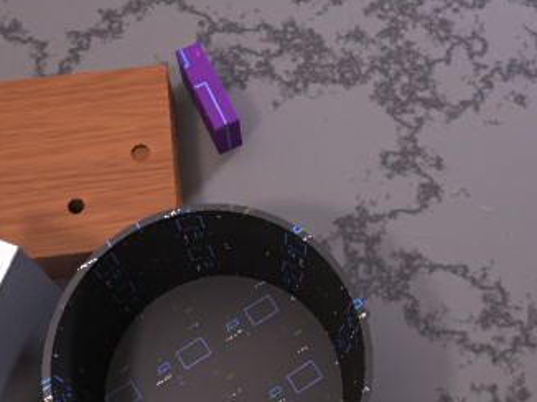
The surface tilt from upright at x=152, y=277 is 4°.
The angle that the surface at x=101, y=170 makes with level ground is 0°.
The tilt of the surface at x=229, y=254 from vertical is 4°.
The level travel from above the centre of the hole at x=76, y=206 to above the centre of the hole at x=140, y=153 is 6.1 centimeters.
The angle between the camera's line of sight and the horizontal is 69°.
